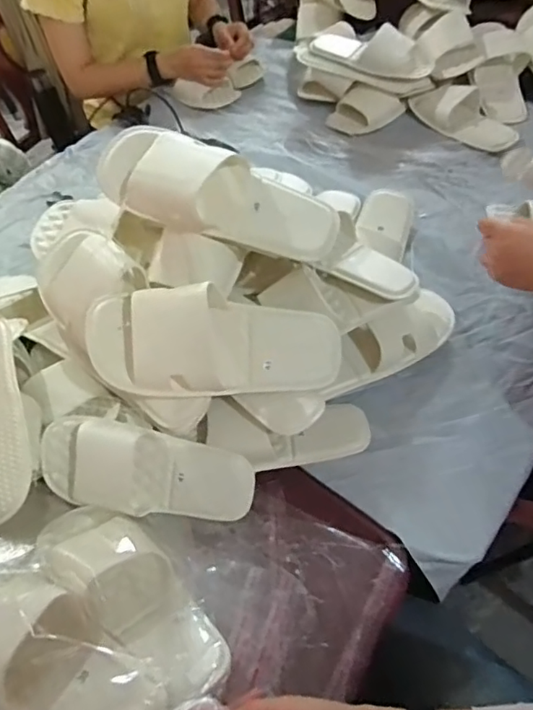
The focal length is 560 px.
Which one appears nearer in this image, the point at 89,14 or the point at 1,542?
the point at 1,542

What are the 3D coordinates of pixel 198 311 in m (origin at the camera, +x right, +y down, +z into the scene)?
(-0.070, -0.045, 0.577)

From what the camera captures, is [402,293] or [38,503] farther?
[402,293]

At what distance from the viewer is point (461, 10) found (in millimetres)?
995

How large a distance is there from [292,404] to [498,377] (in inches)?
10.89

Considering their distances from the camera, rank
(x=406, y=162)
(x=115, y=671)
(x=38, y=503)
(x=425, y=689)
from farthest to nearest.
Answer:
(x=406, y=162), (x=38, y=503), (x=425, y=689), (x=115, y=671)

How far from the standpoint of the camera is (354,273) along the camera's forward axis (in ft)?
2.248

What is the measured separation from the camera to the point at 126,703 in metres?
0.437

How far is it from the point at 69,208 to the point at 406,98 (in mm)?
633

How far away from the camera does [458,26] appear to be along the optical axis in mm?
982

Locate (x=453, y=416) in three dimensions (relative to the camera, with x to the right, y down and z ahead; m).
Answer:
(0.226, 0.075, 0.674)

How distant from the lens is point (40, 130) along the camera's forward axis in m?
1.396

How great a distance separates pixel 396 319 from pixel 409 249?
7.38 inches

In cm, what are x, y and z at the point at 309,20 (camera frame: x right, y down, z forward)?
(8.9, -69.3, 115.6)

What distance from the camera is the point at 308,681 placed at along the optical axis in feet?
1.692

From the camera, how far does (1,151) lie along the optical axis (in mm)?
1178

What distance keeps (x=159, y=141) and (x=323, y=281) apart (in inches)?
9.93

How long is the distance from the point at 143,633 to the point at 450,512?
0.341m

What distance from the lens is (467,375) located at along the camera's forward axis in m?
0.699

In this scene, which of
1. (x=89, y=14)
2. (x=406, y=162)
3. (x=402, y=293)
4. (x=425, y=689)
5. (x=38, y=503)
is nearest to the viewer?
(x=425, y=689)

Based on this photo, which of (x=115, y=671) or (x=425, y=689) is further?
(x=425, y=689)

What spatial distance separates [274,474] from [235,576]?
11.8 cm

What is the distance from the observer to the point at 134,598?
1.814 ft
